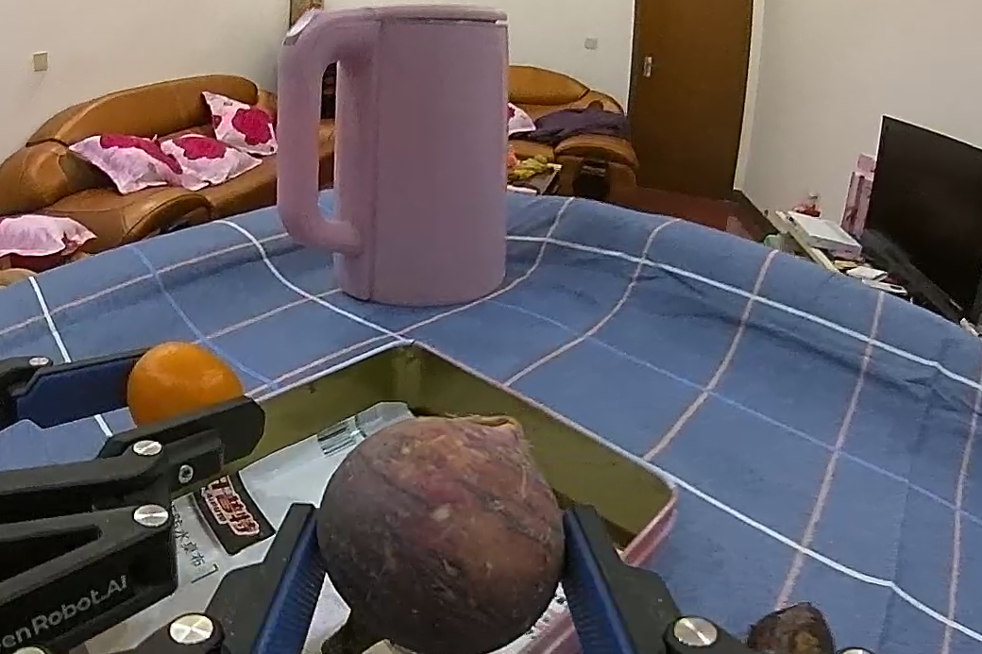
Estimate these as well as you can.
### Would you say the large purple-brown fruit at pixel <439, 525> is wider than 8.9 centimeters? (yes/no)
No

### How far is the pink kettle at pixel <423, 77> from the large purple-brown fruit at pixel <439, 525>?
About 32.8 centimeters

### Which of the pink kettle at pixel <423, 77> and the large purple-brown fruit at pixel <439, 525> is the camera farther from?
The pink kettle

